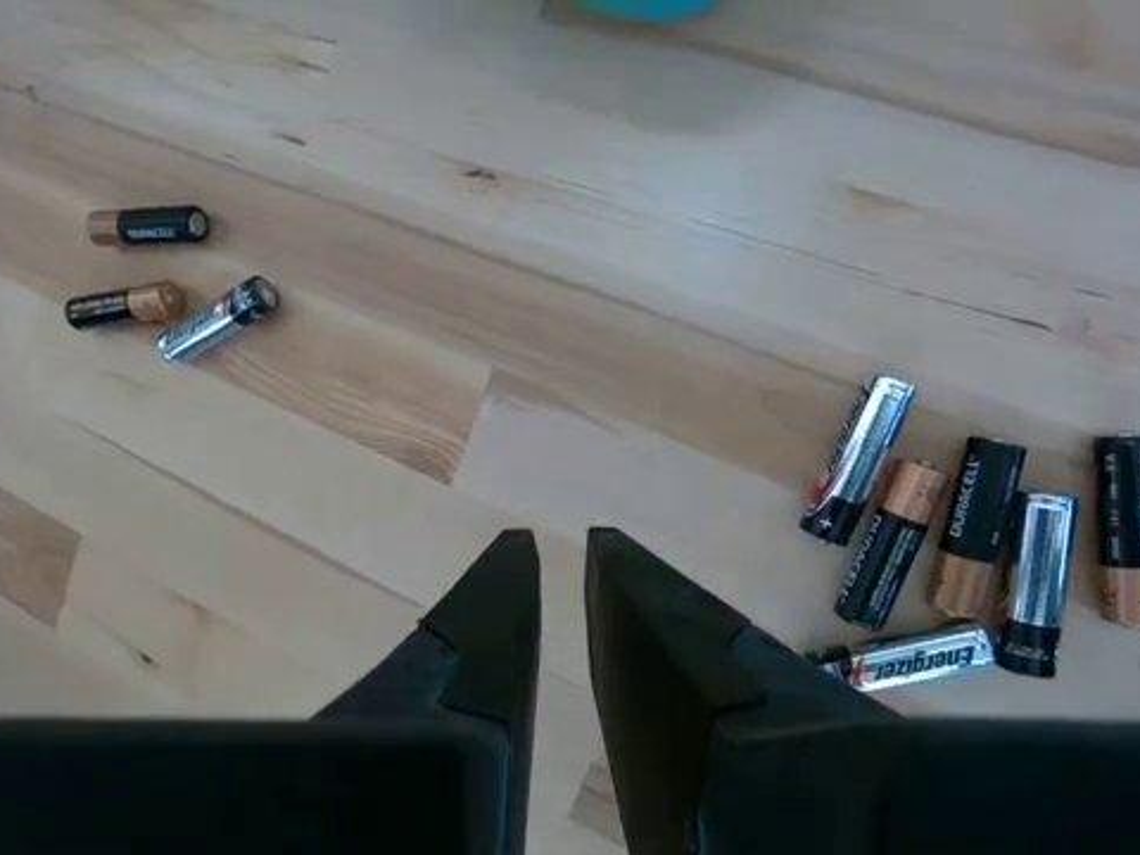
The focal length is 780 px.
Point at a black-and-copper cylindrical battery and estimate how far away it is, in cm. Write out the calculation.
Location: (896, 530)
Endpoints: (855, 622), (926, 464)
Apparent size = sqrt((926 - 855)^2 + (622 - 464)^2) = 173 px
Actual size: about 4.8 cm
Depth = focal length * actual size / apparent size = 780 * 4.8 / 173 = 21.6 cm
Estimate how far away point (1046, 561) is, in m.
0.20
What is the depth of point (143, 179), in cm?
30.8
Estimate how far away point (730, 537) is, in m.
0.24
